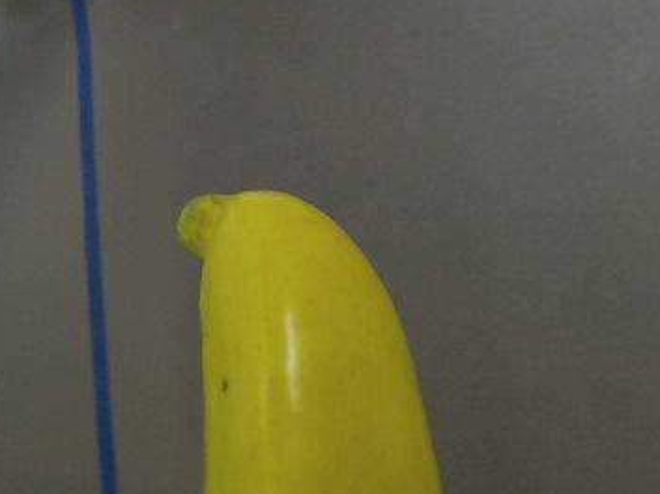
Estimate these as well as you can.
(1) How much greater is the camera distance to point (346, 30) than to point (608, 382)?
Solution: 0.074m.
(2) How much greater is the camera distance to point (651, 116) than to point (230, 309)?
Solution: 0.276m.
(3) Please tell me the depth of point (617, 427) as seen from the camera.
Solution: 0.410m.
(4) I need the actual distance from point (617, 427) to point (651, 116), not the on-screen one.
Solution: 0.150m.
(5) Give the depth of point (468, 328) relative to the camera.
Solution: 0.436m.
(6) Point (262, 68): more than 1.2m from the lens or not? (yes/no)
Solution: No.
